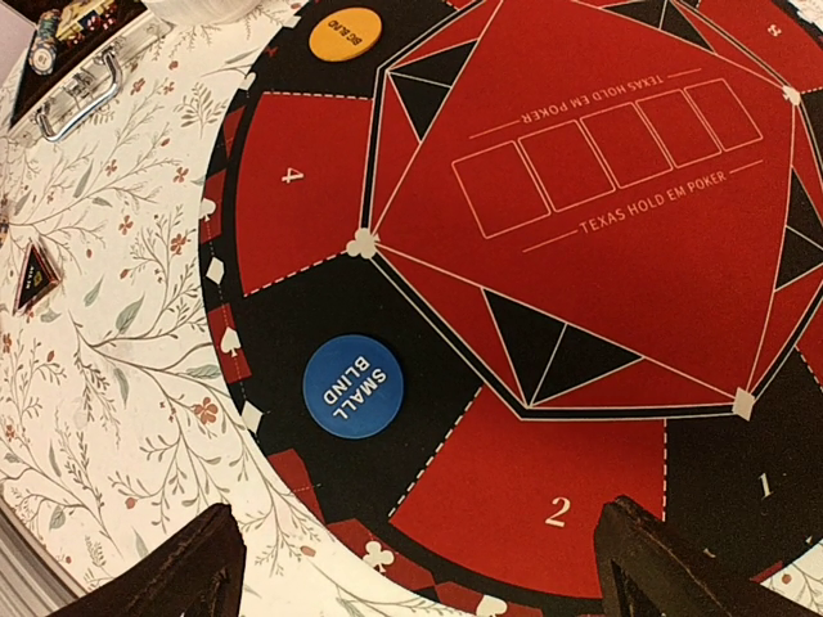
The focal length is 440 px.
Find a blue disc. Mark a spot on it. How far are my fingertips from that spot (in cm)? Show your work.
Where the fingertips would meet: pixel (419, 530), depth ≈ 9.3 cm
Blue disc: pixel (352, 386), depth ≈ 19.9 cm
Ahead = object depth − fingertip depth = 19.9 − 9.3 = 10.6 cm
Right of the fingertips ≈ -2.9 cm
Down from the fingertips ≈ -1.5 cm
Distance = √(ahead² + right² + down²) = √(10.6² + (-2.9)² + (-1.5)²) = 11.1 cm
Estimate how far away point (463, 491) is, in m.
0.185
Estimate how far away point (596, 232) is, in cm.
19.6
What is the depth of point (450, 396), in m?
0.194
